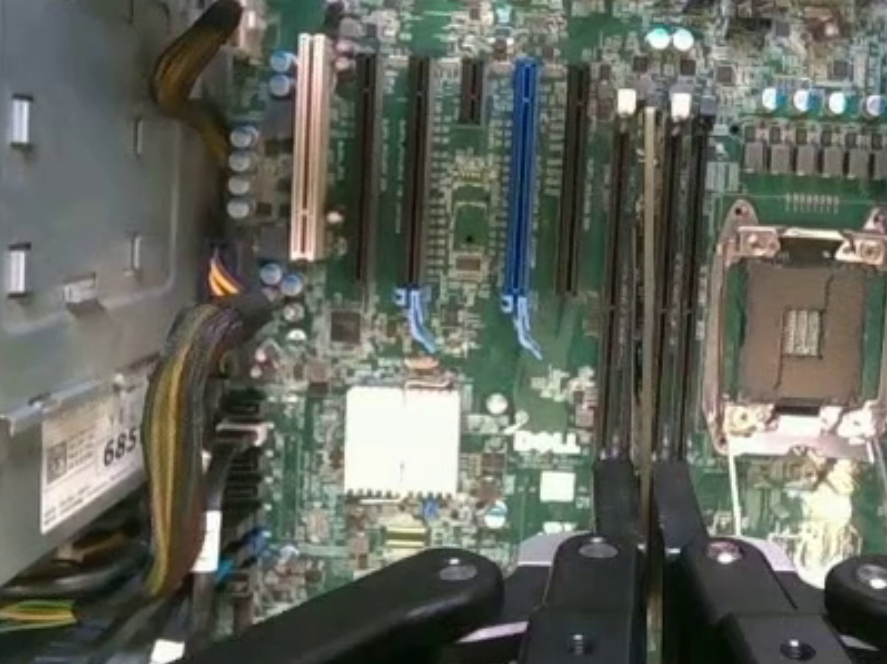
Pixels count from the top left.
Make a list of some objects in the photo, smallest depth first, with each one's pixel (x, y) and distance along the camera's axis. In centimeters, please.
- black cable bundle: [178, 420]; 26.3 cm
- black cable bundle: [70, 580]; 26.7 cm
- black cable bundle: [227, 451]; 31.9 cm
- black memory slot: [419, 69]; 32.9 cm
- black memory slot: [367, 114]; 33.0 cm
- black memory slot: [472, 69]; 33.2 cm
- blue expansion slot: [525, 83]; 33.3 cm
- black memory slot: [579, 76]; 33.5 cm
- black memory slot: [614, 358]; 34.5 cm
- black memory slot: [668, 305]; 34.5 cm
- black memory slot: [674, 423]; 34.8 cm

